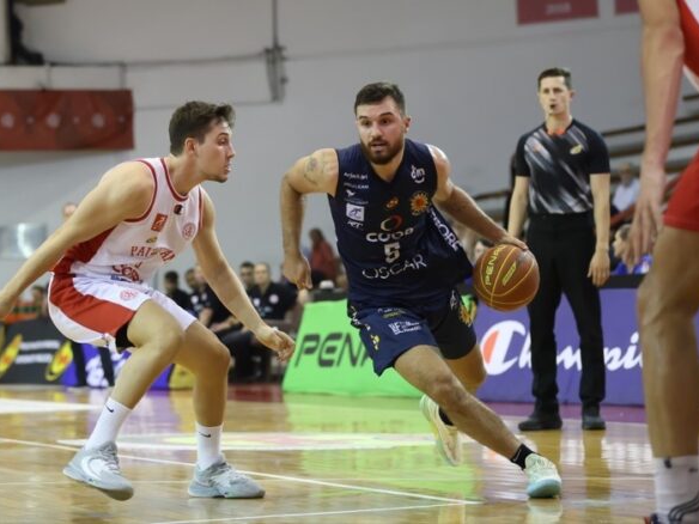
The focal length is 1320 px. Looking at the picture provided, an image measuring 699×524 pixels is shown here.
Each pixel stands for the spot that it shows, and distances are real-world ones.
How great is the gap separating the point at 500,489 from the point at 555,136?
3461 mm

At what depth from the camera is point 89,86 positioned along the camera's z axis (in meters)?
21.7

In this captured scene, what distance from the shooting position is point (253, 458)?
694 cm

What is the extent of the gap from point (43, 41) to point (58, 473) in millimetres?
16685

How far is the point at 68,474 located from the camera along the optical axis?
16.3 ft

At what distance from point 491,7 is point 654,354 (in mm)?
17484

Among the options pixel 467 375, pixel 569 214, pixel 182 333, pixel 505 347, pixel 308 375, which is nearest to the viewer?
pixel 182 333

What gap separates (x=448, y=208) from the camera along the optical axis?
6036mm

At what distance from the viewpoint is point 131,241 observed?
5475 millimetres

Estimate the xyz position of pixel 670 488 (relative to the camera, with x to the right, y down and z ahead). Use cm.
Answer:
(81, 57, 335)

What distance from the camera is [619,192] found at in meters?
16.7

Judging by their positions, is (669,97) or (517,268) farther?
(517,268)

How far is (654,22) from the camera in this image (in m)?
3.39

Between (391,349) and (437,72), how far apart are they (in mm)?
15378

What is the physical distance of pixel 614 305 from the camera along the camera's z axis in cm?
1046

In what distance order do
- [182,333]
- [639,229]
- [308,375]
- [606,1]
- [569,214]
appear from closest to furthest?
1. [639,229]
2. [182,333]
3. [569,214]
4. [308,375]
5. [606,1]

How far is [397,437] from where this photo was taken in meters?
8.16

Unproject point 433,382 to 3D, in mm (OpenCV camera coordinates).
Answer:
(335, 478, 5258)

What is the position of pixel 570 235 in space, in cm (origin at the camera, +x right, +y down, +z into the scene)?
(139, -17, 834)

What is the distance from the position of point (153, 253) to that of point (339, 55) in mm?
15835

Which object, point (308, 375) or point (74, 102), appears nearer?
point (308, 375)

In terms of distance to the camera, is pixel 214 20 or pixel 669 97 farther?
pixel 214 20

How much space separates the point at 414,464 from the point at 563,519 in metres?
2.04
